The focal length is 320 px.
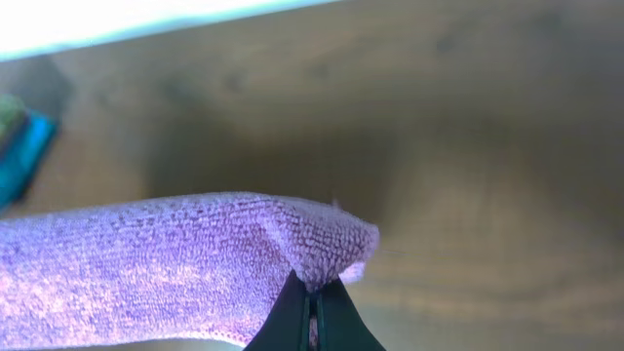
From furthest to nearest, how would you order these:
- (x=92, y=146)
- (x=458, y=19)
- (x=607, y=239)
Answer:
(x=92, y=146), (x=458, y=19), (x=607, y=239)

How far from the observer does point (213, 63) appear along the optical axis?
0.398 meters

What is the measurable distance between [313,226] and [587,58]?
33.6cm

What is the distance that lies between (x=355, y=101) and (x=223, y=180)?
165 millimetres

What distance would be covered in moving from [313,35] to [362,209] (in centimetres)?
21.3

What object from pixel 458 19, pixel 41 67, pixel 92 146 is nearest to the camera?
pixel 458 19

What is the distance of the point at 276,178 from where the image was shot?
0.329 m

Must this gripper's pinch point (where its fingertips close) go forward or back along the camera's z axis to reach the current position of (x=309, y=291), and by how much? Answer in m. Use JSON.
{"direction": "back", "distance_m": 0.017}

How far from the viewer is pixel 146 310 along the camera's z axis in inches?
5.47

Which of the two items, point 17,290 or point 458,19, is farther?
point 458,19

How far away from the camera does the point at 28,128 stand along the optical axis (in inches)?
16.24

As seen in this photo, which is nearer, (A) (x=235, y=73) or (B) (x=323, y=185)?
(B) (x=323, y=185)

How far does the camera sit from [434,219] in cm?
27.8

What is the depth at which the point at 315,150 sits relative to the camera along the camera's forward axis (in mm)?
327

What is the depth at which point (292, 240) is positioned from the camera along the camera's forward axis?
8.9cm

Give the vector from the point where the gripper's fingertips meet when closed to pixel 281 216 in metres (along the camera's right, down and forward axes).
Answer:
(-0.008, -0.022, 0.000)

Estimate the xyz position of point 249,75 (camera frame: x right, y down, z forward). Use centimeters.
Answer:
(-7.2, -11.8, 37.8)

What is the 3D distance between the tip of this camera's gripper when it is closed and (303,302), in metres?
0.023

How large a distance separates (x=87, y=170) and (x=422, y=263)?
41.3 cm

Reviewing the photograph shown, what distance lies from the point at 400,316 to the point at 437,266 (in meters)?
0.052

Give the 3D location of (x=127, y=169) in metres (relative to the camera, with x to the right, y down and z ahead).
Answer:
(-0.223, -0.006, 0.386)

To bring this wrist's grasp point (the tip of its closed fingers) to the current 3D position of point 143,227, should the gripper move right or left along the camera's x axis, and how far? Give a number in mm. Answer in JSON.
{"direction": "left", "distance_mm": 64}

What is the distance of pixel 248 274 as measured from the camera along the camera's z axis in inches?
5.07

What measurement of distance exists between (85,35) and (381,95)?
46.3 centimetres

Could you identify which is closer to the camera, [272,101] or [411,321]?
[411,321]

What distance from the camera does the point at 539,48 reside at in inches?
11.66

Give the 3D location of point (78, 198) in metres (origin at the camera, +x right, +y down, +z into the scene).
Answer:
(-0.290, 0.031, 0.394)
